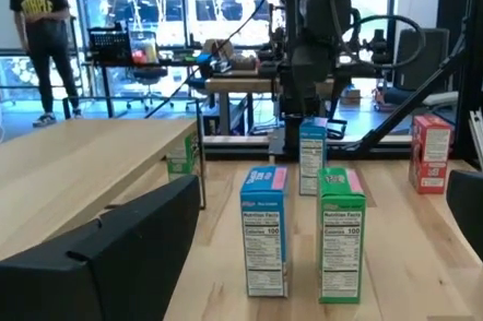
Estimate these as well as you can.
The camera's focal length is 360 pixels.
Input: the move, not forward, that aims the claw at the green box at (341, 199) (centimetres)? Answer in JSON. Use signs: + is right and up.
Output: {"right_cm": 4.0, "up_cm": -12.6}
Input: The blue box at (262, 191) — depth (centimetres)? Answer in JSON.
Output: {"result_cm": 35.5}
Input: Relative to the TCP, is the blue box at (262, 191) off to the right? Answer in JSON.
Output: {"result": false}
